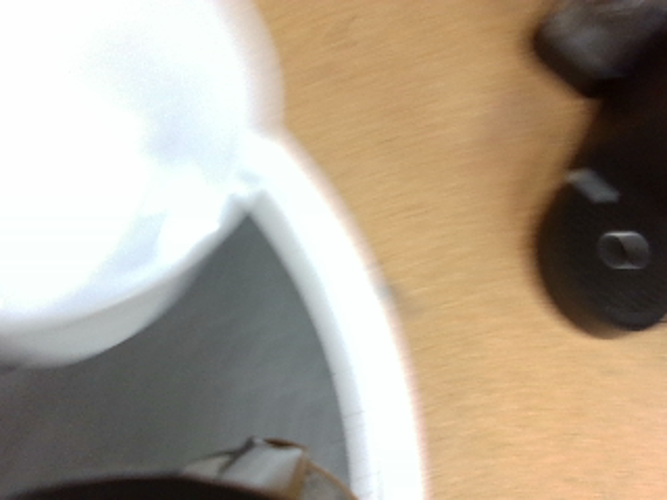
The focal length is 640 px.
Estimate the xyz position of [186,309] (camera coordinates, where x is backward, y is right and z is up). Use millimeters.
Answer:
(-188, -46, -18)

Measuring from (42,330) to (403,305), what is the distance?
27.4 centimetres

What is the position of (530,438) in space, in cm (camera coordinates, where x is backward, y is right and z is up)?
(-42.0, 12.2, -12.4)

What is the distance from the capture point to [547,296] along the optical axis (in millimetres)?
458

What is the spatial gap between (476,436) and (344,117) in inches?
9.01

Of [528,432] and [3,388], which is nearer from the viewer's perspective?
[3,388]

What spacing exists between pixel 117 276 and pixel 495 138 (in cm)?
36.7

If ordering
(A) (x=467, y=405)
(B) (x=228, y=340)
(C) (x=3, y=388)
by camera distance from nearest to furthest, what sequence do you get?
1. (C) (x=3, y=388)
2. (B) (x=228, y=340)
3. (A) (x=467, y=405)

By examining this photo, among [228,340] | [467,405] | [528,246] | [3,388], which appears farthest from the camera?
[528,246]

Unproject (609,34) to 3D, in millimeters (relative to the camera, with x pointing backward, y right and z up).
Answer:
(-467, 193, 156)

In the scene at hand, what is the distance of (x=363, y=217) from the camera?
42.5 cm

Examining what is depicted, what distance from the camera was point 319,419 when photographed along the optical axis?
193 mm

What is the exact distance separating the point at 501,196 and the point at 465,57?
4.55 inches

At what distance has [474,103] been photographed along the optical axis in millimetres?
488

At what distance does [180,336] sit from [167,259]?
0.074 feet

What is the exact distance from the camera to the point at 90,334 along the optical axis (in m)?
0.175

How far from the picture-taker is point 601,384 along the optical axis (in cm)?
45.2

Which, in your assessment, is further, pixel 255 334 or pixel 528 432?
pixel 528 432

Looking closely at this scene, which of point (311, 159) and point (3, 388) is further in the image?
point (311, 159)

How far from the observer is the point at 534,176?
19.18 inches

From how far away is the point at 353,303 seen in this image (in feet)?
0.644

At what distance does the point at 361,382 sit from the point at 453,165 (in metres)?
0.298

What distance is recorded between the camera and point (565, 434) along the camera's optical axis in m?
0.430
